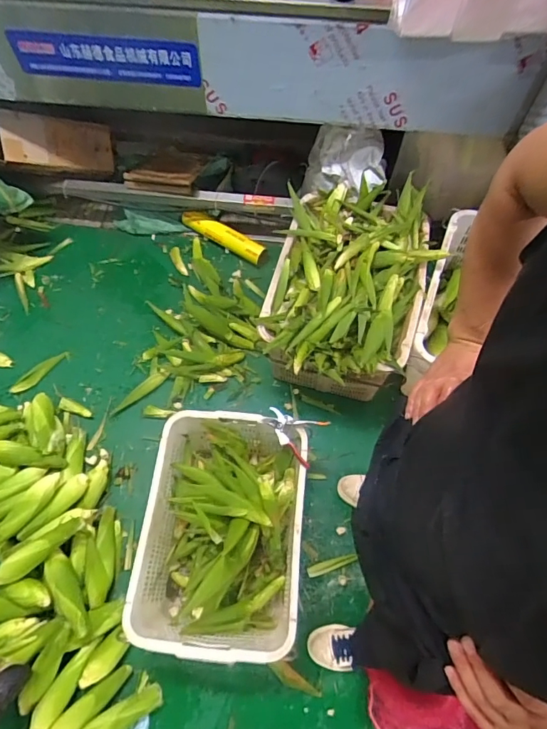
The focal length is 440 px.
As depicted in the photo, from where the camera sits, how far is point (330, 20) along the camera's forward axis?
1153mm

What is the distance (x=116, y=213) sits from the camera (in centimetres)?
203.9

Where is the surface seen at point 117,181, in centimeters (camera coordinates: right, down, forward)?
(-67.2, -78.9, 188.8)

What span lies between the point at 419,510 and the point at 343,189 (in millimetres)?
1333

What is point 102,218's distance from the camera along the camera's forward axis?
6.805ft

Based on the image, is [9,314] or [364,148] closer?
[364,148]

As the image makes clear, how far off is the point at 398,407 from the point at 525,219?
1.213 metres

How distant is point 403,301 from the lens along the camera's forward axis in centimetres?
143.6

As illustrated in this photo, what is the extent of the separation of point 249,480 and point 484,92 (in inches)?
51.85

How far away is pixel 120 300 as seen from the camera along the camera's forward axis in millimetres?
1858

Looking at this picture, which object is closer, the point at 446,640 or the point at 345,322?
the point at 446,640

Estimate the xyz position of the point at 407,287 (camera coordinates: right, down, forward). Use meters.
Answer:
(0.451, -0.257, 1.468)

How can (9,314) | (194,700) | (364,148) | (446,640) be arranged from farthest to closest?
(9,314)
(364,148)
(194,700)
(446,640)

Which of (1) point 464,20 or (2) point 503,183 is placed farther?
(1) point 464,20

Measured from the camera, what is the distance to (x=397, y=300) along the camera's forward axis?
1459 mm

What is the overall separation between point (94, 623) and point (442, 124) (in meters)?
1.840

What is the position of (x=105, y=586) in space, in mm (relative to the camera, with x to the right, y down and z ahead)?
(-505, 666, 1312)

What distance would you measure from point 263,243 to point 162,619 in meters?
1.462

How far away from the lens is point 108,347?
1.787 m

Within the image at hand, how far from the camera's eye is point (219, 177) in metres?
1.940

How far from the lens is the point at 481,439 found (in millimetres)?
387

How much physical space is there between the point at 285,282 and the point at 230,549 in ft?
2.706

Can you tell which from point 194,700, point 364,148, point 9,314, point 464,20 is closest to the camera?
point 464,20
